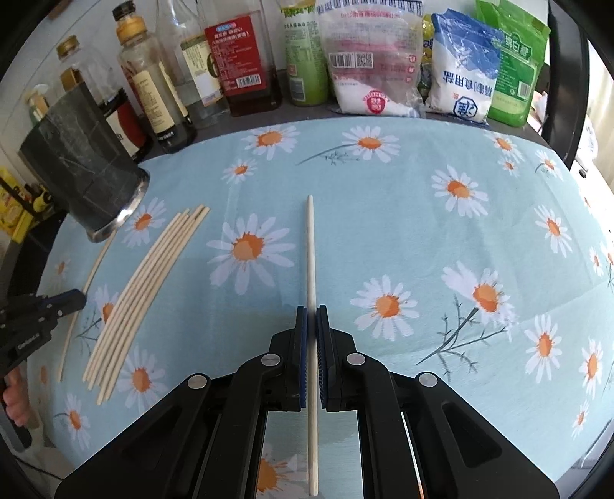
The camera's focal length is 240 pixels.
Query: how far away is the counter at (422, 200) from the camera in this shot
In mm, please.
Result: Roughly 172 mm.
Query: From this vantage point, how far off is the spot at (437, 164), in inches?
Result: Looks like 7.5 in.
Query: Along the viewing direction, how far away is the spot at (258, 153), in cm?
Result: Roughly 22.2 cm.
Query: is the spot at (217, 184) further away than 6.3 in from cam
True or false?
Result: true
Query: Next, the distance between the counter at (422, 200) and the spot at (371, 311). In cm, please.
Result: Straight line: 10.2 cm.
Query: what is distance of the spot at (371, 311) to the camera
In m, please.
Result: It's roughly 0.136 m from the lens.
